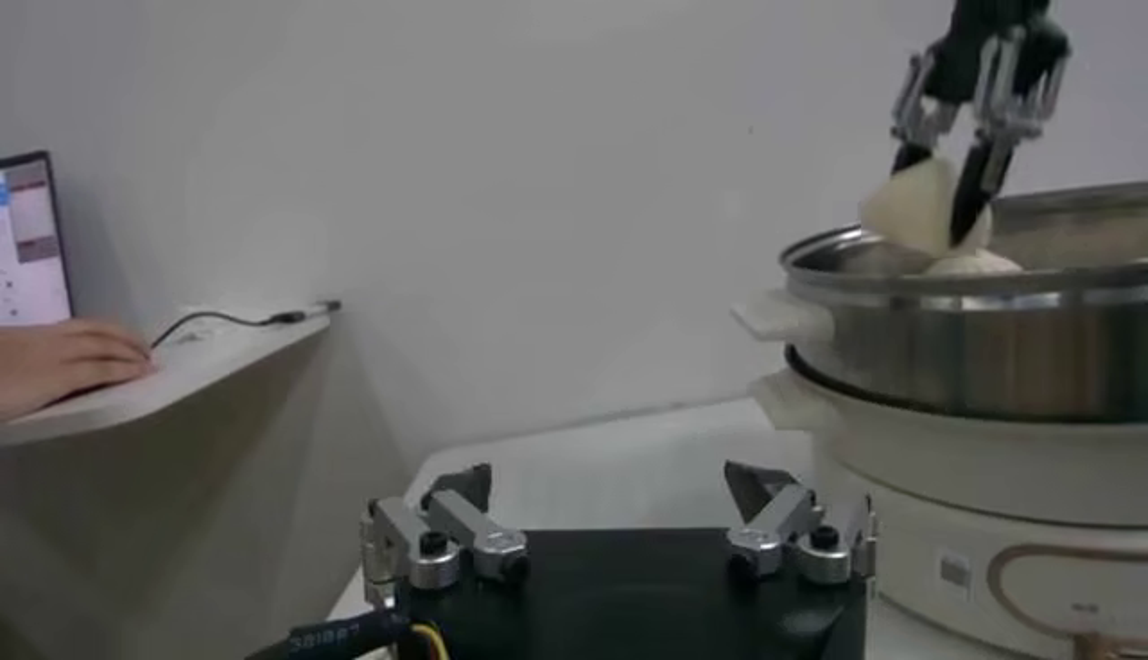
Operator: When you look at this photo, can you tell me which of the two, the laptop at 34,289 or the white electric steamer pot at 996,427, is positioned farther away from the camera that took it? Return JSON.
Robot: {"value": "laptop"}
